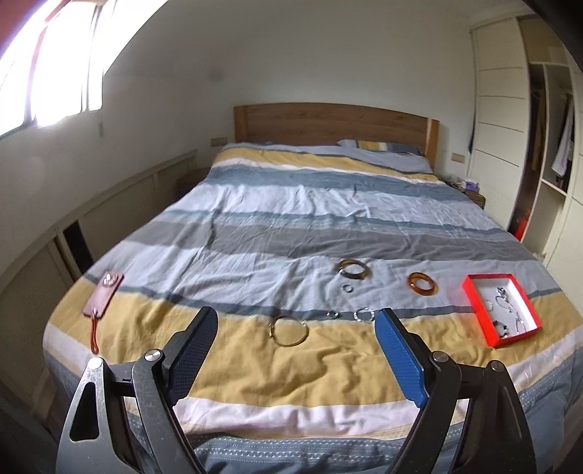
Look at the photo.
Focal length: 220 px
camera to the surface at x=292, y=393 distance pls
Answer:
289 millimetres.
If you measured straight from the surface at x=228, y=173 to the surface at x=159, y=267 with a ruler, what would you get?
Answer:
922 millimetres.
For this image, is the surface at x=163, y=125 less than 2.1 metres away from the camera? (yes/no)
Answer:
Yes.
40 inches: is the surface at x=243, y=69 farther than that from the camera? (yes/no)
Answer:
Yes.
